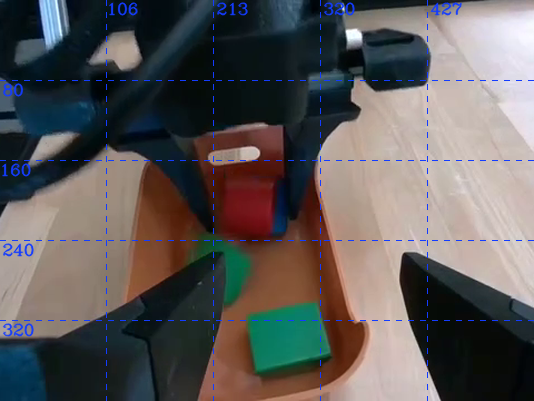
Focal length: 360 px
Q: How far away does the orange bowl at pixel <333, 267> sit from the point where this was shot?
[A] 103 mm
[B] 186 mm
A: B
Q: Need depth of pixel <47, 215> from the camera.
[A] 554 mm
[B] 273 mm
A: B
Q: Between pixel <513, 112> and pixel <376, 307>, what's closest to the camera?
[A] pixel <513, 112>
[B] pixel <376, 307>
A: B
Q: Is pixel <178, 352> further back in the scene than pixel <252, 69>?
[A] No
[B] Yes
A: A
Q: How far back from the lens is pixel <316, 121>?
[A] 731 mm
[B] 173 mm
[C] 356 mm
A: B
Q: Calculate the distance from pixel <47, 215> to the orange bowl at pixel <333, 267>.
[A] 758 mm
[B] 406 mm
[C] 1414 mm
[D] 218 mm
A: D
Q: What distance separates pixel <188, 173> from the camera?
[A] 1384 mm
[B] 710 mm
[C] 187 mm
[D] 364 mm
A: C
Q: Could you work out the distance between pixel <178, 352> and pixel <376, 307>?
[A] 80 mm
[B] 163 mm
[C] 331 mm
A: B
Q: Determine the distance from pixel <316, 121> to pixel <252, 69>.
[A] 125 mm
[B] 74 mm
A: B
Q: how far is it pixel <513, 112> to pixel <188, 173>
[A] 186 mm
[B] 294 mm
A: B
